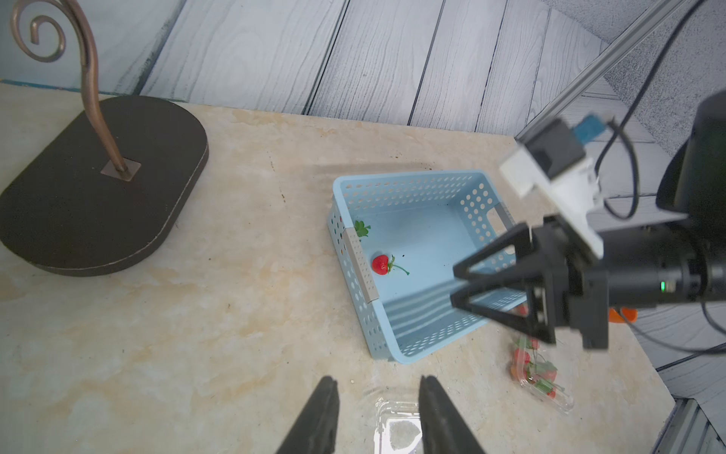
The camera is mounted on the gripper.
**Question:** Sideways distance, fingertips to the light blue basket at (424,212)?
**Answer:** right: 4.0 in

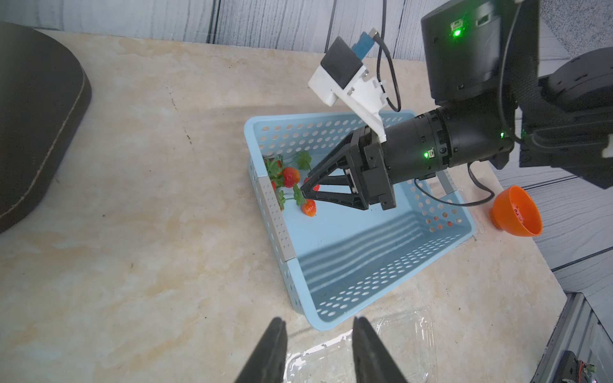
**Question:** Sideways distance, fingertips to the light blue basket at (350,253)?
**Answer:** right: 2.2 in

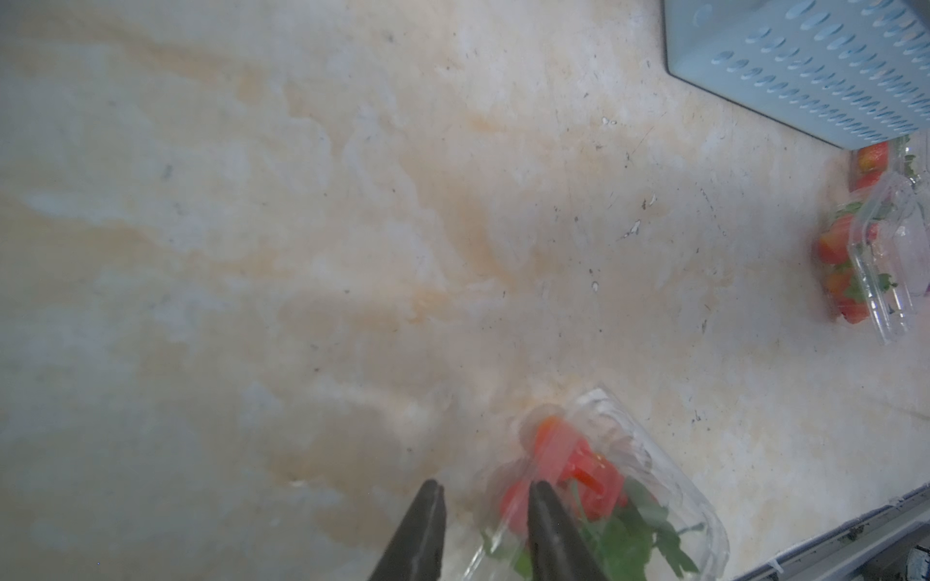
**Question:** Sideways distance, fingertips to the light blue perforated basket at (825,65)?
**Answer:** right: 7.5 in

